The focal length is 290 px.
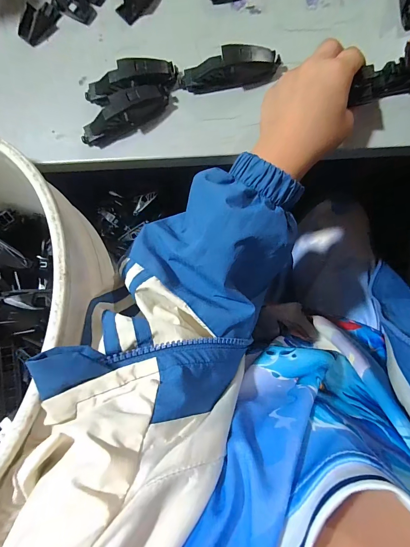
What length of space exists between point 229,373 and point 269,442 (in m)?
0.052

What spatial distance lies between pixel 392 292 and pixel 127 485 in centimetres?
31.7

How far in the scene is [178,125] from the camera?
0.251 meters

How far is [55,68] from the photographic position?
270mm

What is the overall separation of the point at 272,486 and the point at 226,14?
338 mm

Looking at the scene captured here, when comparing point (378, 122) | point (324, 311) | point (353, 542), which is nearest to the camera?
point (353, 542)

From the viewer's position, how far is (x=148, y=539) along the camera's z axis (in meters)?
0.106

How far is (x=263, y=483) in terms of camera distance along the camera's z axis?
120 mm

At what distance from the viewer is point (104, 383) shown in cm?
15.4

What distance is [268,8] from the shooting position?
0.812 ft

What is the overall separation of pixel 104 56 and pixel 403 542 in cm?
36.9

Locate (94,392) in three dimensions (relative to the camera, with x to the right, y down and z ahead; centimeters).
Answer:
(-5.8, 6.2, 15.2)

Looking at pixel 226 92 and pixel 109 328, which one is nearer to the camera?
pixel 109 328

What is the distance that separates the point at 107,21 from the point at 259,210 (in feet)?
0.792

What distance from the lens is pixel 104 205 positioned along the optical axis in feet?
2.211

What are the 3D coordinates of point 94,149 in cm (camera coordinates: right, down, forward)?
(-9.7, -10.9, 25.6)

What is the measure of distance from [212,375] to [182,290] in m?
0.059

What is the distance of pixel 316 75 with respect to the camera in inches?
7.24

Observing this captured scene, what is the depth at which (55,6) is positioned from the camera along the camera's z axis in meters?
0.269

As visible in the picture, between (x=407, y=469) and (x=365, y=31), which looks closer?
(x=407, y=469)

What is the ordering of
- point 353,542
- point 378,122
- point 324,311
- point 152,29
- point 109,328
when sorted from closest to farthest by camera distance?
point 353,542
point 109,328
point 378,122
point 152,29
point 324,311

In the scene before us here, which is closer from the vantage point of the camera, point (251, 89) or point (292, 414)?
point (292, 414)

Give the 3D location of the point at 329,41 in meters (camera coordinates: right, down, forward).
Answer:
(0.085, -0.159, 0.201)
